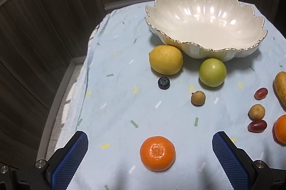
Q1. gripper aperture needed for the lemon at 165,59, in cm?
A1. 5.9 cm

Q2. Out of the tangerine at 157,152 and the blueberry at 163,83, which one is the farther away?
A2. the blueberry

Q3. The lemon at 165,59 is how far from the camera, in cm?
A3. 24.6 cm

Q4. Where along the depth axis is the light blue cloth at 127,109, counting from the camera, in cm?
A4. 24.8 cm

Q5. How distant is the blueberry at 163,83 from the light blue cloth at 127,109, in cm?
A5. 7.6 cm

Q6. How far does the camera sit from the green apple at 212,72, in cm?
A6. 22.4 cm

